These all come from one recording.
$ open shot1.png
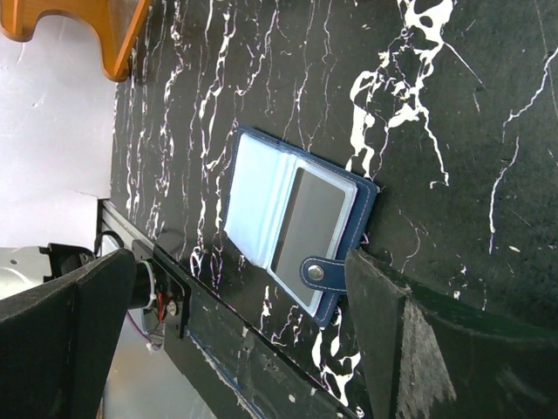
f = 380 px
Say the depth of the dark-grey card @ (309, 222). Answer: 263 mm.
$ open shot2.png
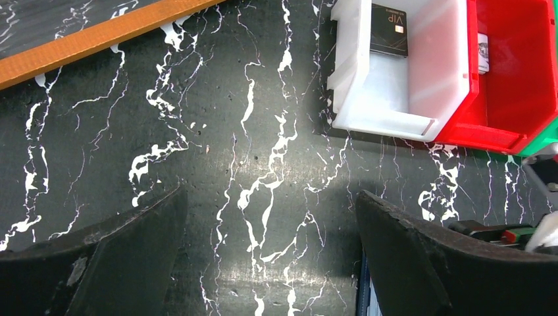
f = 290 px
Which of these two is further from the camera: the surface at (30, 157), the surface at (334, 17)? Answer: The surface at (334, 17).
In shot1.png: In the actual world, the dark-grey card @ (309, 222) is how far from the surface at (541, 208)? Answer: 133 mm.
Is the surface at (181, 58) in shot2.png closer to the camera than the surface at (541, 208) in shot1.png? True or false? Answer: False.
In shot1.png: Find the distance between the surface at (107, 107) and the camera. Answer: 689 mm.
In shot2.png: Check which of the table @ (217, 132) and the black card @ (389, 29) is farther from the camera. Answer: The black card.
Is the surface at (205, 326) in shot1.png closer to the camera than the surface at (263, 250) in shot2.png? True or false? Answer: False.
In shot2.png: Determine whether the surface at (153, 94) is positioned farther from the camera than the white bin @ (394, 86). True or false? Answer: False.
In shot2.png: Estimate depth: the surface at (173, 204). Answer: 130 mm.
